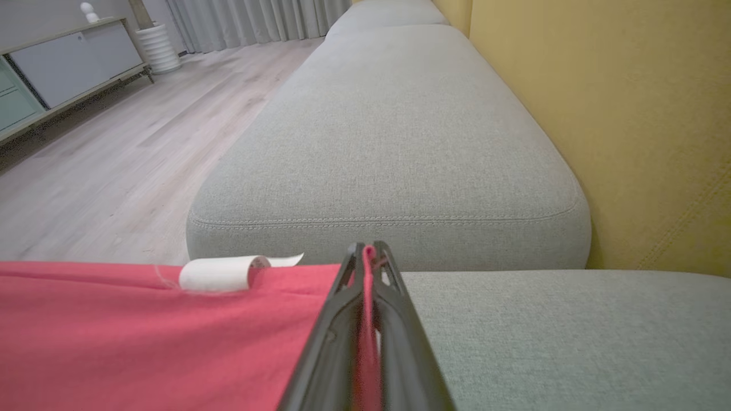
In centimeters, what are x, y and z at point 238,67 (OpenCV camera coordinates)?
(-108.4, -137.3, 236.4)

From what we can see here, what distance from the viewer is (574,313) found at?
0.652 feet

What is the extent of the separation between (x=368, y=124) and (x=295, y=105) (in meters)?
0.188

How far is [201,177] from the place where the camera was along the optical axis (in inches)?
43.29

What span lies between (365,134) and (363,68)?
0.328 m

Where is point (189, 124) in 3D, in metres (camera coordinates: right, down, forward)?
(-0.970, -0.568, 1.526)

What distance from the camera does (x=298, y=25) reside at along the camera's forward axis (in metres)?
2.874

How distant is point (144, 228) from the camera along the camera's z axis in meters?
0.910

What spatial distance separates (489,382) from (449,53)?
2.545ft

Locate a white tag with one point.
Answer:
(220, 273)

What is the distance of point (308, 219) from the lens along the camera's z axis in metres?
0.346

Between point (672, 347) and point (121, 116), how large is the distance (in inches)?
100.62

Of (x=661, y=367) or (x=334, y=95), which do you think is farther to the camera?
(x=334, y=95)

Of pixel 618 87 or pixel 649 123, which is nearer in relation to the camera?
pixel 649 123

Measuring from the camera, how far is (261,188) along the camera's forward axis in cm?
37.5

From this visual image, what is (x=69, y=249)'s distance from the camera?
879 millimetres

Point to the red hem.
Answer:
(171,331)

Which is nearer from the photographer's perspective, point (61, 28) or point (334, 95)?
point (334, 95)

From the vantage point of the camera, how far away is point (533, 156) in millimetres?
369

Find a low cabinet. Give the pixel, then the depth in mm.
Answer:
(63, 68), 1617 mm
